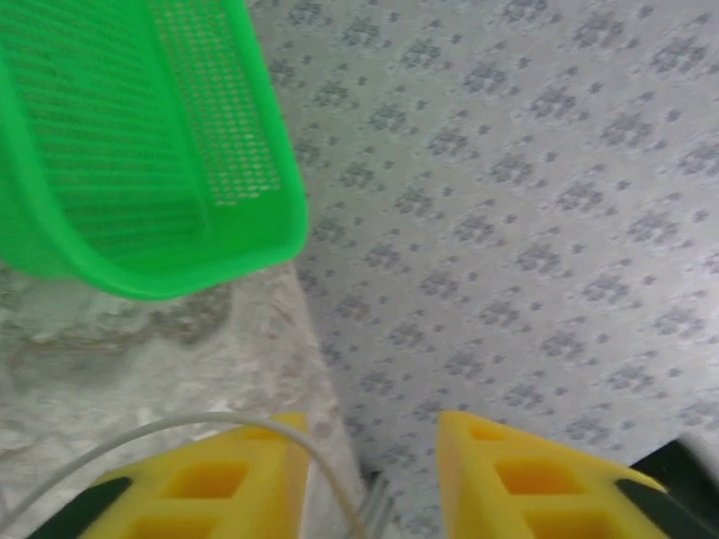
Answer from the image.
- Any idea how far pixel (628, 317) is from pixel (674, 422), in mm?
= 142
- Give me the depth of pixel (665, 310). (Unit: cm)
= 51.4
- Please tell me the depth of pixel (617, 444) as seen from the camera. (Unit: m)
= 0.554
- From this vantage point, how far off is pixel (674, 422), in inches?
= 20.9
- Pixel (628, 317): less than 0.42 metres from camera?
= No.
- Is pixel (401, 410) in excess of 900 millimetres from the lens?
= No.
